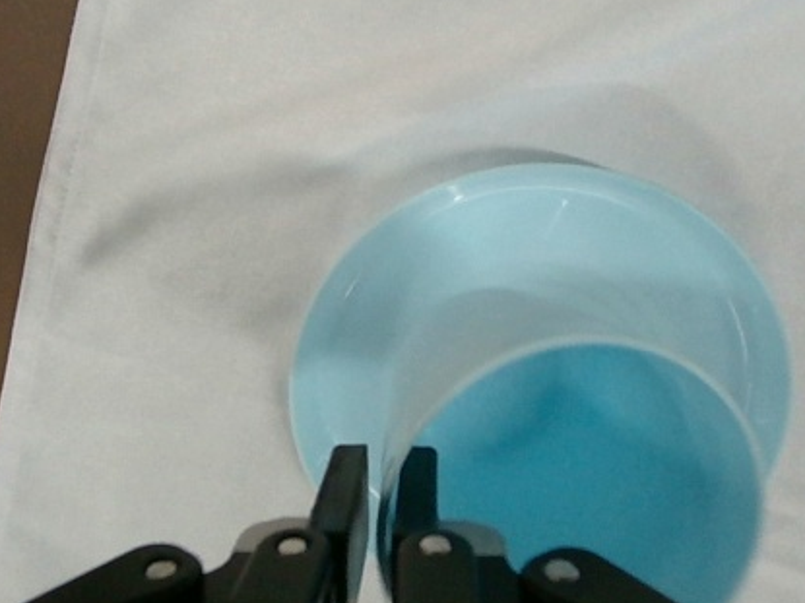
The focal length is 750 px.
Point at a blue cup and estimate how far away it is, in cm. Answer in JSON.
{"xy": [553, 324], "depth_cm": 27.2}
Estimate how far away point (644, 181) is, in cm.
26.7
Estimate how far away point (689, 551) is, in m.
0.209
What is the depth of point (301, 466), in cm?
30.9
